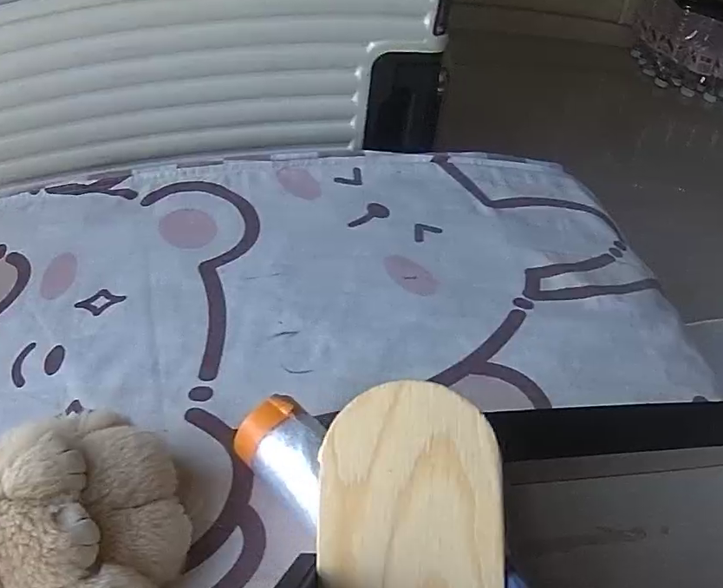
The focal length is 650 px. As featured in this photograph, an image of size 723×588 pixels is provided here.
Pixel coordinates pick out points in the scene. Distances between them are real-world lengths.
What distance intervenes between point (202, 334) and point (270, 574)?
173 mm

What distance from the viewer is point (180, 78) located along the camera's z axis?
0.503m

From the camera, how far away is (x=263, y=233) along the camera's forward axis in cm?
49.4

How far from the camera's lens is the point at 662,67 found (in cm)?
128.7

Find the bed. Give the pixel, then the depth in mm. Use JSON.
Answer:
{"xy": [240, 272], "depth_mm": 461}

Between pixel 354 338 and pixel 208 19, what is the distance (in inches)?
11.12

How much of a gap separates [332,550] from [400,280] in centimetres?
33.8

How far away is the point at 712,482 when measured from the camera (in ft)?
1.143

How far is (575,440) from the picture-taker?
31.8 centimetres

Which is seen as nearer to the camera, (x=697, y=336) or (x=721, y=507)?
(x=721, y=507)

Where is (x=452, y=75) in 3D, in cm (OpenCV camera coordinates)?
(16.5, -42.3, 117.8)

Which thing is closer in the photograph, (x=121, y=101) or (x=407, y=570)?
(x=407, y=570)

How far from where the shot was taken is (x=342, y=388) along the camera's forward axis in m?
0.387

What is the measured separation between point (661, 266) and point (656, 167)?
299mm

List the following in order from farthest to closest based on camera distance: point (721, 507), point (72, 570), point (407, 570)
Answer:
point (721, 507)
point (72, 570)
point (407, 570)

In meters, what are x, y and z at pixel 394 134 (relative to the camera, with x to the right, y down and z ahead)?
(0.028, -0.149, 0.589)

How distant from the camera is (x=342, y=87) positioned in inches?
21.29

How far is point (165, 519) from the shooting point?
28.2 centimetres
